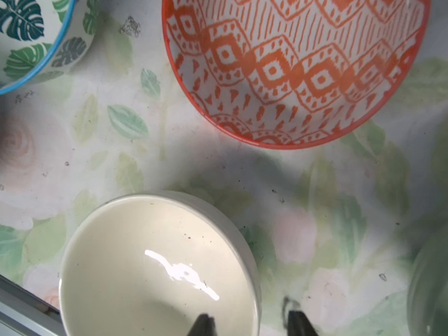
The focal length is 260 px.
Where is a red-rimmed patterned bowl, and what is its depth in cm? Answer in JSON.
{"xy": [295, 21], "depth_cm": 15.7}
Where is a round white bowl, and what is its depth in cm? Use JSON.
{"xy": [158, 259], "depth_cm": 19.4}
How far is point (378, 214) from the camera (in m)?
0.17
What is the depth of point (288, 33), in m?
0.16
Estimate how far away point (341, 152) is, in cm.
17.1
